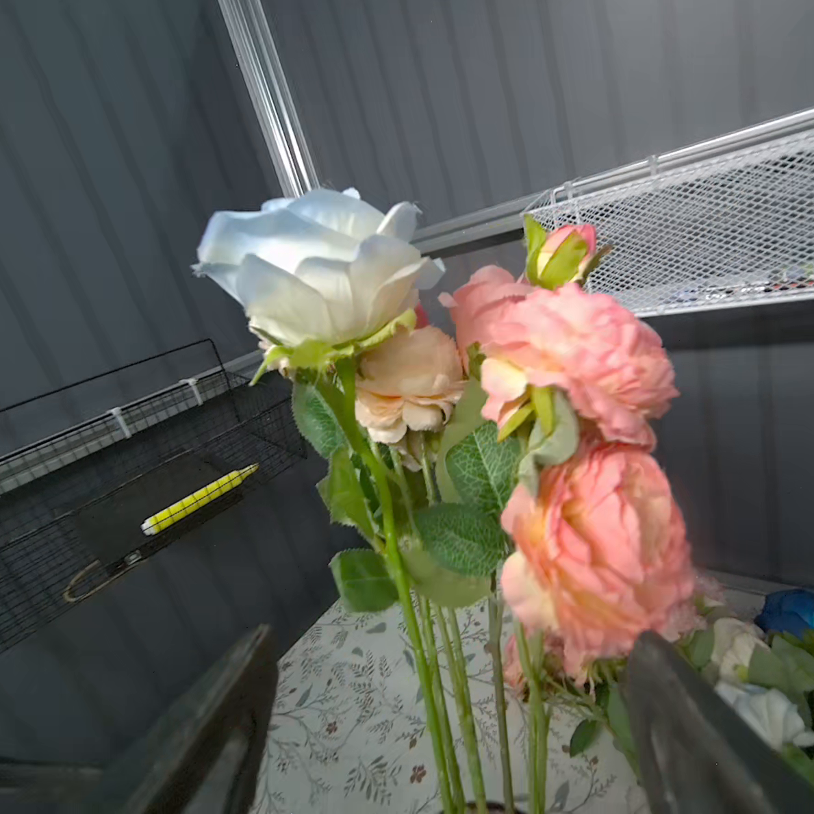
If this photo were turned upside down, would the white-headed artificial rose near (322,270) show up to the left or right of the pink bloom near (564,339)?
right
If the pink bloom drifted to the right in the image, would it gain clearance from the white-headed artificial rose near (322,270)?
yes
